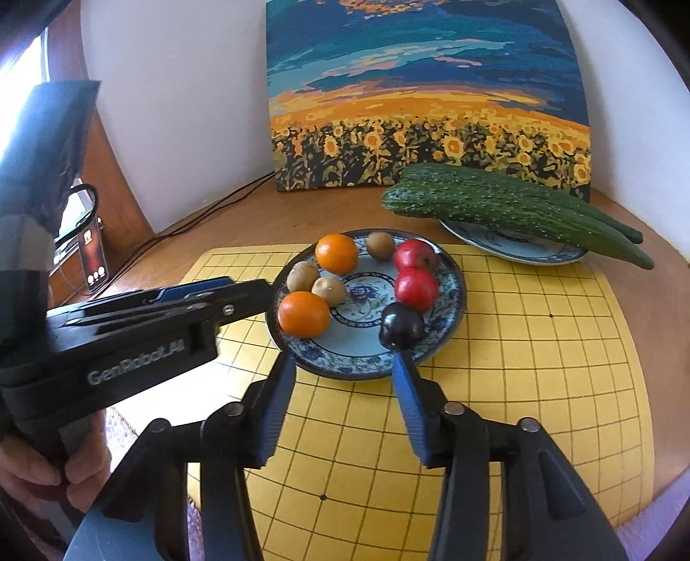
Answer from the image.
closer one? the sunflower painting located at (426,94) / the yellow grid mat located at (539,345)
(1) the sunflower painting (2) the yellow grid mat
2
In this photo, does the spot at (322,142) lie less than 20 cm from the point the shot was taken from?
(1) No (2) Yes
1
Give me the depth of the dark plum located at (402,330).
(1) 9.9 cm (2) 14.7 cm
2
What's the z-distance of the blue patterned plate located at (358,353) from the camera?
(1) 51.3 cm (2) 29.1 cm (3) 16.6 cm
3
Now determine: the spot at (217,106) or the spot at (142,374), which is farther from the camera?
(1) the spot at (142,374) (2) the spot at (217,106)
2
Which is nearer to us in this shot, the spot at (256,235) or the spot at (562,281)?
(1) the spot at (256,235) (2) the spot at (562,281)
2
